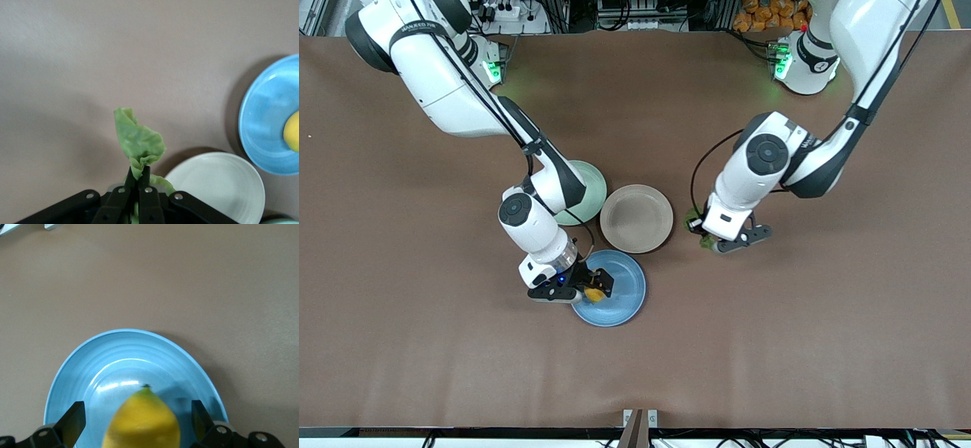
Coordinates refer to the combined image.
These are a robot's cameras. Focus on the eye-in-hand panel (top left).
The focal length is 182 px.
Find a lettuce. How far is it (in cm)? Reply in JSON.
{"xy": [139, 143], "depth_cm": 14.8}
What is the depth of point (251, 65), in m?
0.286
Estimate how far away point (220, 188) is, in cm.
31.2
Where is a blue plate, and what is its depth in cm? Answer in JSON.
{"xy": [266, 126], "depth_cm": 30.3}
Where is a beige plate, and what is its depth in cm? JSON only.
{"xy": [219, 186], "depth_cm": 31.1}
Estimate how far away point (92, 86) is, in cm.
26.0
